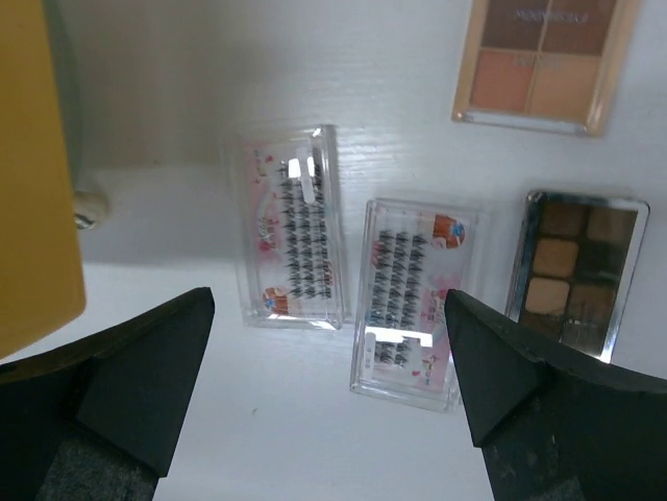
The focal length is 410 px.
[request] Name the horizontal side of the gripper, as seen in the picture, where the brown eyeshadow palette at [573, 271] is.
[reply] Right.
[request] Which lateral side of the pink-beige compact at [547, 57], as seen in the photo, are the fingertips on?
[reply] Left.
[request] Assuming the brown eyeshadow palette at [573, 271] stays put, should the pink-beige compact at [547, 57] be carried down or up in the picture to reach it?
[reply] Down.
